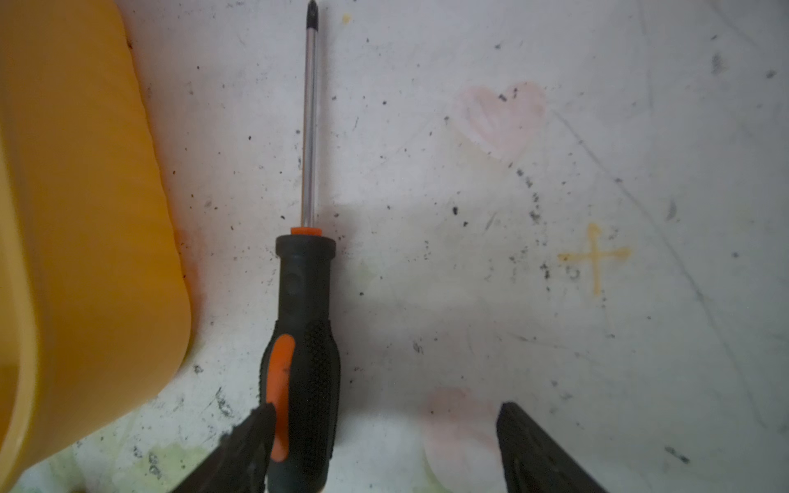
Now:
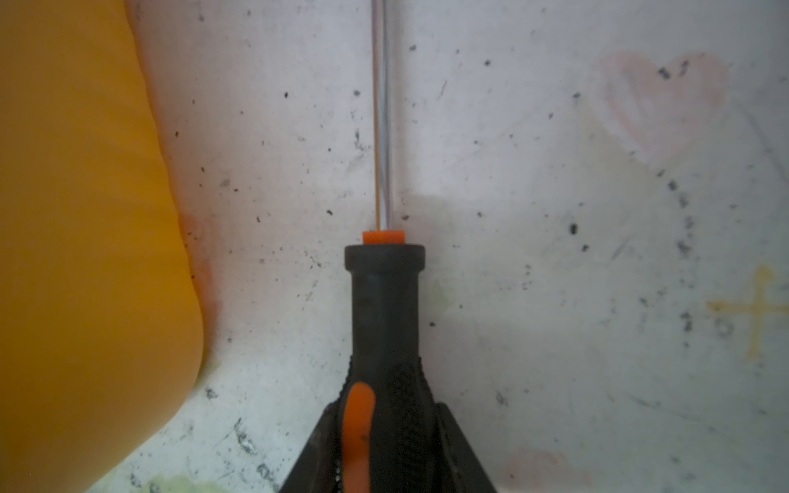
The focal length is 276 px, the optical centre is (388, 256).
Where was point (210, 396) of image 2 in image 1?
[197, 371]
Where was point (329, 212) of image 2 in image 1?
[282, 217]
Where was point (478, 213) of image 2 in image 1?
[388, 207]
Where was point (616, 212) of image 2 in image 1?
[484, 195]
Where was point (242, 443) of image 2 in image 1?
[222, 408]
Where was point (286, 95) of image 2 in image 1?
[250, 138]
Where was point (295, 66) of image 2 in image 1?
[255, 117]
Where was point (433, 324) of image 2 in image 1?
[362, 294]
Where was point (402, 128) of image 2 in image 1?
[331, 152]
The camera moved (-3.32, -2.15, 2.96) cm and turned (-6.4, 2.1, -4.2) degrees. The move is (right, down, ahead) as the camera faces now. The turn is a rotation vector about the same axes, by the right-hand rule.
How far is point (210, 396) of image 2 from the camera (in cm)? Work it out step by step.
Match in image 1: (197, 371)
Lens distortion: small, but non-square pixels can throw off triangulation
Estimated depth ≈ 11.2 cm
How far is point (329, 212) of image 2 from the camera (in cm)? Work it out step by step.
Match in image 1: (282, 217)
Lens distortion: small
Without the rotation = (282, 217) rotated by (6.4, -2.1, 4.2) degrees = (272, 176)
Shift in x = 272 − 329 = -57 px
Pixels from centre = 272 − 388 = -116 px
Depth = (focal length × move right − pixels from centre × move ahead) ÷ shift = (276 × (-3.32) − (-116) × 2.96) ÷ (-57) = (-916.32 − (-343.36)) ÷ (-57) = -572.96 ÷ (-57) = 10.1 cm
